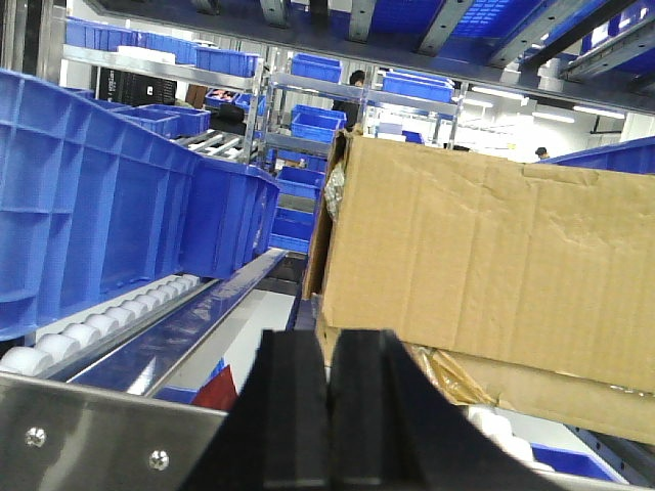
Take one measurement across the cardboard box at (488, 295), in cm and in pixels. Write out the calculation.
True span ≈ 19.1 cm
Edges: (478, 376), (507, 160)
Span in pixels = √((507 − 478)² + (376 − 160)²) = 218 px
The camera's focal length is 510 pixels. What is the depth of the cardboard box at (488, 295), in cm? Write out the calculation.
Distance = focal length × true span ÷ span in pixels = 510 × 19.1 ÷ 218 = 44.7 cm
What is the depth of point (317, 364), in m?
0.10
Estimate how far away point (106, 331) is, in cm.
47.9
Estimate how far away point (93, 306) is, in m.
0.47
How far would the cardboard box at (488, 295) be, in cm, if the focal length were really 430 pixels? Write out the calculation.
Distance = focal length × true span ÷ span in pixels = 430 × 19.1 ÷ 218 = 37.7 cm
